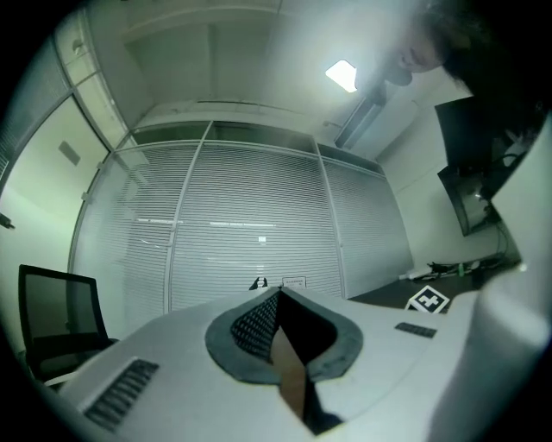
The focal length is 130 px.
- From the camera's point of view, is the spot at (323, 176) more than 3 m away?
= No
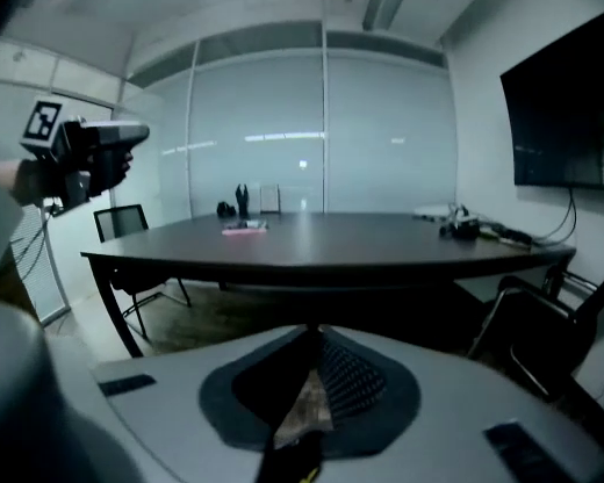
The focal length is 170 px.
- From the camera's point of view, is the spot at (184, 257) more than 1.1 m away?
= No
